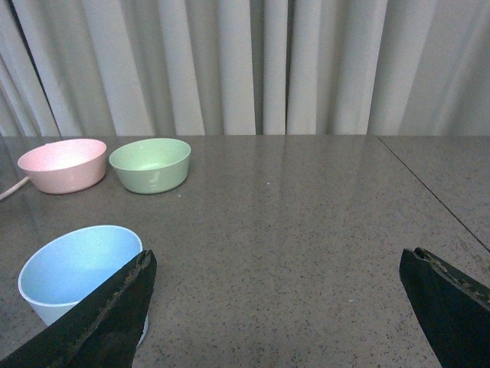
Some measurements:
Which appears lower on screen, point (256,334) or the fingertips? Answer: Point (256,334)
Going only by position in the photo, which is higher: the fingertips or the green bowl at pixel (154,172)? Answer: The green bowl at pixel (154,172)
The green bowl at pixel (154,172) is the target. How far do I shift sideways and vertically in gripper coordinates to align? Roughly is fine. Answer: Left by 5 inches and down by 5 inches
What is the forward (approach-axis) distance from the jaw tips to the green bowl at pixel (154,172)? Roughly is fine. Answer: 11 inches
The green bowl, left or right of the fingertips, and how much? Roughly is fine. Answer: Left by 5 inches
